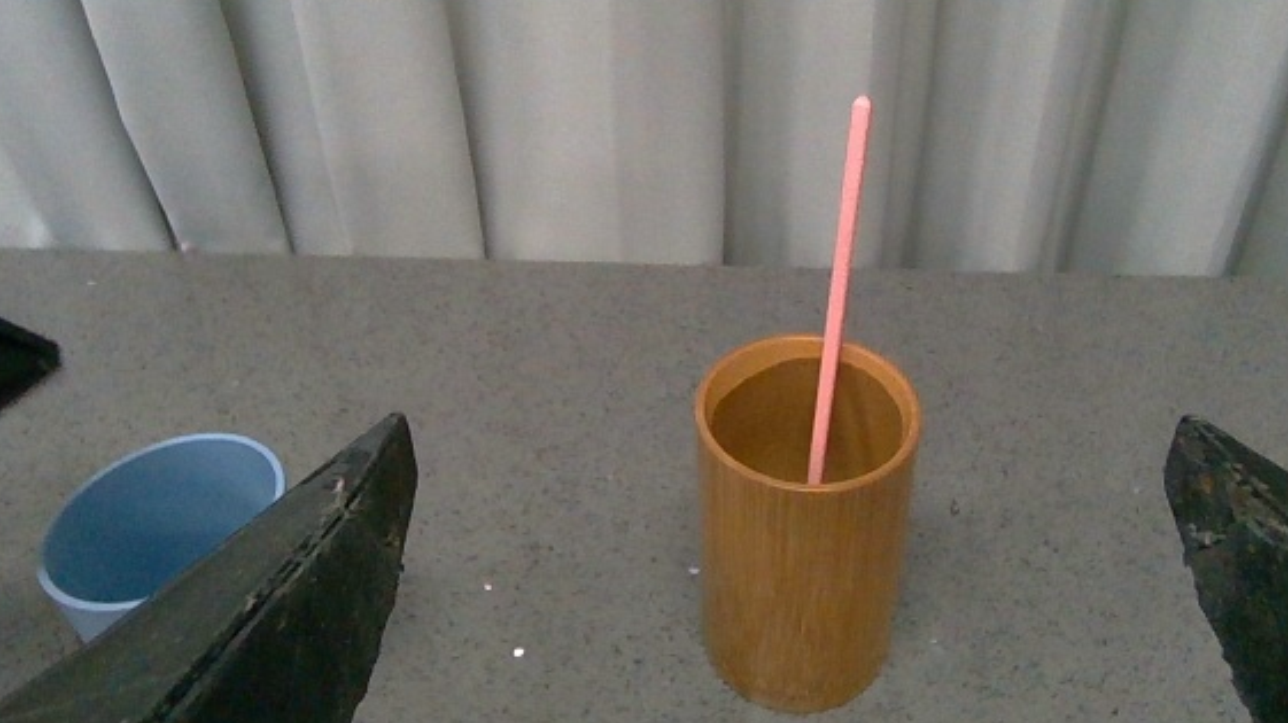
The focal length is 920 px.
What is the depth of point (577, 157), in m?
0.614
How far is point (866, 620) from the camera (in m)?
0.340
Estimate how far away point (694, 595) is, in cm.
41.1
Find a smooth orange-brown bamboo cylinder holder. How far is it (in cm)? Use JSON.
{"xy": [802, 561], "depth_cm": 31.3}
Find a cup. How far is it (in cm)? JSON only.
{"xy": [150, 515], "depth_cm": 34.7}
